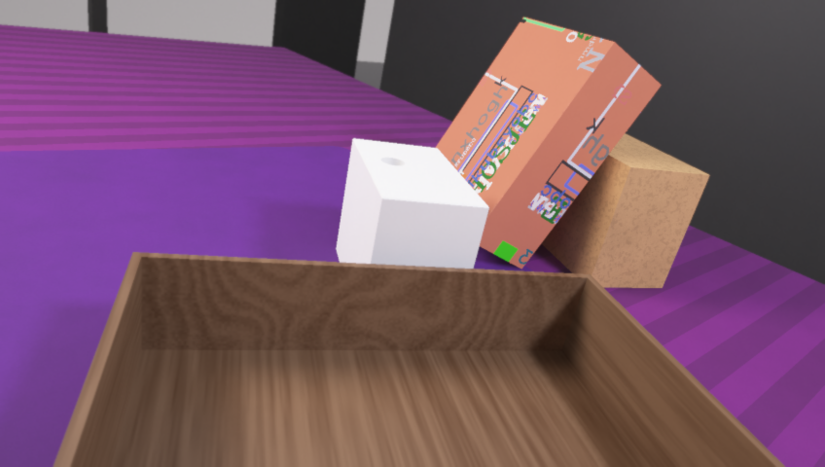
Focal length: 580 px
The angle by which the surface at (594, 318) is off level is 90°.
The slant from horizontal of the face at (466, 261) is 90°.
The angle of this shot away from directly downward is 66°.
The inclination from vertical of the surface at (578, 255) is 0°.
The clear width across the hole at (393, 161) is 1.1 cm.
